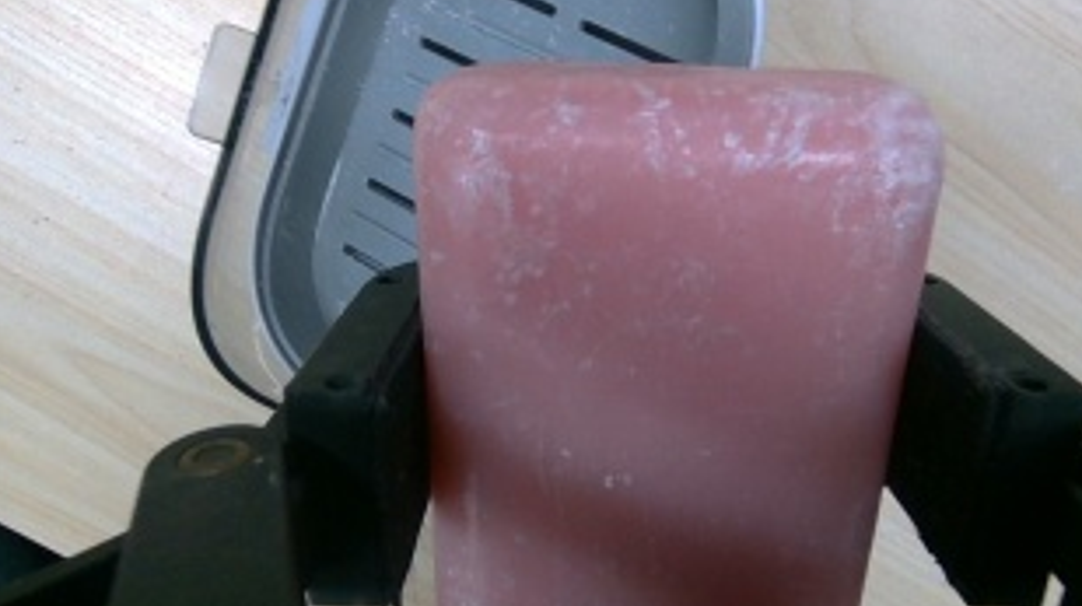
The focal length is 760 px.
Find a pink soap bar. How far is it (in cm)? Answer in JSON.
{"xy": [681, 211], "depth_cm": 7.0}
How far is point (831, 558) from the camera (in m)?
0.082
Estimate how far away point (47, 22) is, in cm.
19.3
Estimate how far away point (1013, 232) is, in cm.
18.9
